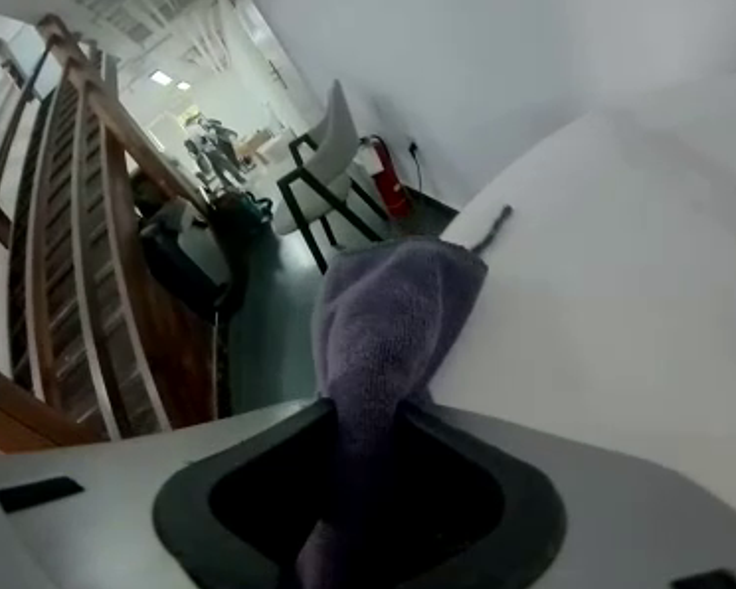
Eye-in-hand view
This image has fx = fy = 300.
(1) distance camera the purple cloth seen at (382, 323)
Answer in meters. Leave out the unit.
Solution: 0.105
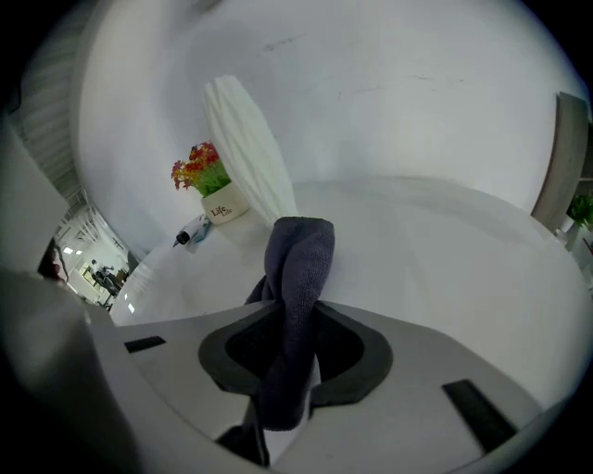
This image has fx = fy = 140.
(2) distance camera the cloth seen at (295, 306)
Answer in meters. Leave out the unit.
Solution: 0.095
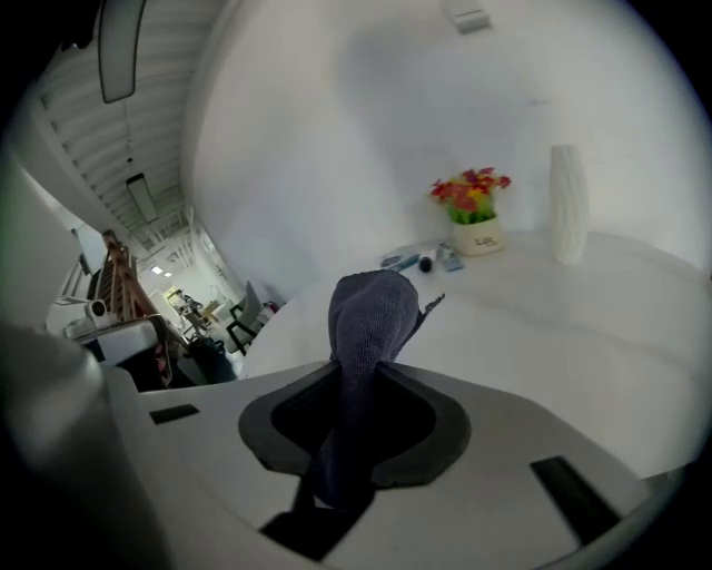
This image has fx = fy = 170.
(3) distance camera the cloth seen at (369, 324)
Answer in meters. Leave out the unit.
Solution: 0.101
